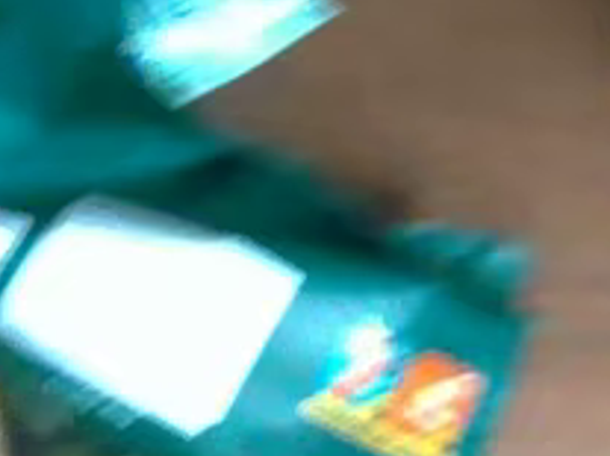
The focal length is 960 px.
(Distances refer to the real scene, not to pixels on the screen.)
- How far is the spot at (584,63) from the spot at (213,286)? Tell me briefly.
- About 20.8 cm, straight-line.
- How far apart, point to point, are the spot at (260,342) and the spot at (372,433)? Tell me briefly.
- Around 4.0 cm.
- Find the distance between the spot at (260,342) and the camera. Tell me briefly.
- Close to 25.1 cm.
- What's the depth of the spot at (254,436) in this frame? Tell me briefly.
- I'd say 24.7 cm.
- what's the real distance the spot at (352,116) to the spot at (358,425)
Tell me briefly.
- It's about 13.3 cm.
- Work out which of the spot at (358,425) and the spot at (584,63) is closer to the camera. Tell me briefly.
- The spot at (358,425), by the look of it.
- What's the z-distance of the spot at (213,286) from the camera? Tell me briefly.
- 24.9 cm, roughly.
- Which has the larger distance to the camera, the spot at (352,116) or the spot at (372,433)? Tell me briefly.
- The spot at (352,116), it's more distant.
